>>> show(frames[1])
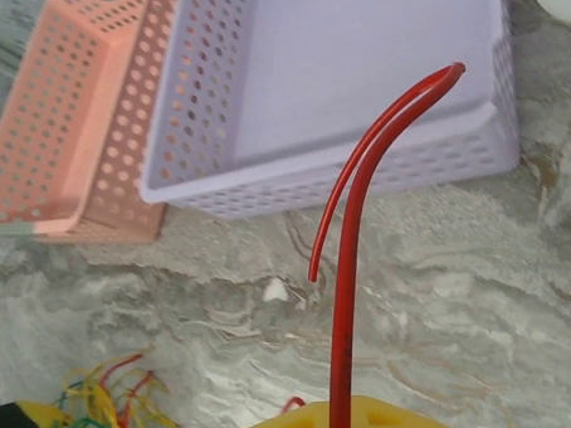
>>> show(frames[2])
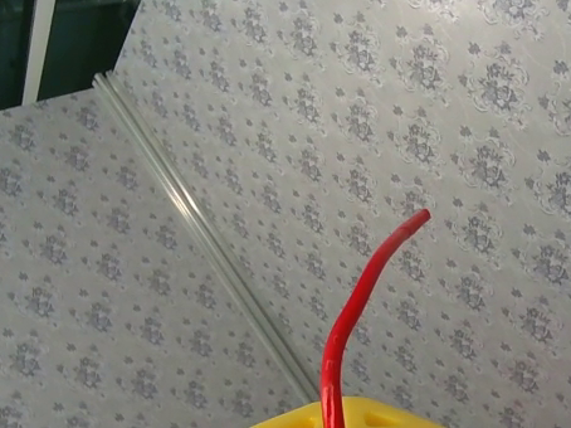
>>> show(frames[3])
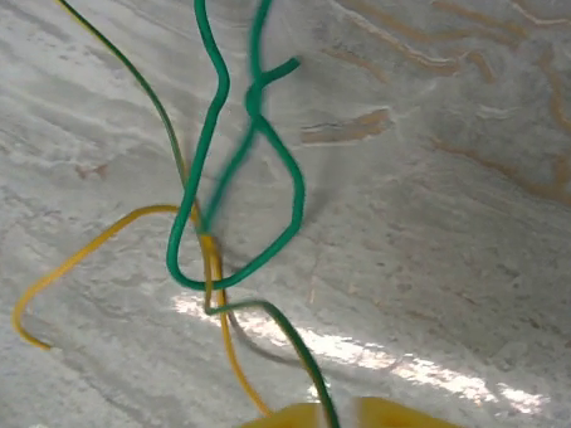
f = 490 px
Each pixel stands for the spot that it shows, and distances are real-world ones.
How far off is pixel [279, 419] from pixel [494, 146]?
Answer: Approximately 7.8 cm.
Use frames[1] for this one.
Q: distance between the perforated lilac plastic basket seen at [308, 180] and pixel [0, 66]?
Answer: Approximately 73.2 cm.
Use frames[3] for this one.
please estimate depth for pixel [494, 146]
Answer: Approximately 11.3 cm.
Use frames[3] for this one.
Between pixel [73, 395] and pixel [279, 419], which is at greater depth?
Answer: Pixel [73, 395].
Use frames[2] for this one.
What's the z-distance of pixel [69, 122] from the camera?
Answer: Approximately 92.3 cm.
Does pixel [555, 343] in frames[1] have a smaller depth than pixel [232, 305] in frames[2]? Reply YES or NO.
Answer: YES.
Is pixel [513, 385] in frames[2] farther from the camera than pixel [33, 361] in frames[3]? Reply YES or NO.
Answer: YES.
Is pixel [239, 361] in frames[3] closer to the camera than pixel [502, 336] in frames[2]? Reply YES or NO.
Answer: YES.
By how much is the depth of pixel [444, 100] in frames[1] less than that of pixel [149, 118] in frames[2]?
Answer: 62.5 cm.
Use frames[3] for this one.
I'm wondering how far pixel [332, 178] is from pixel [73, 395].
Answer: Approximately 12.0 cm.
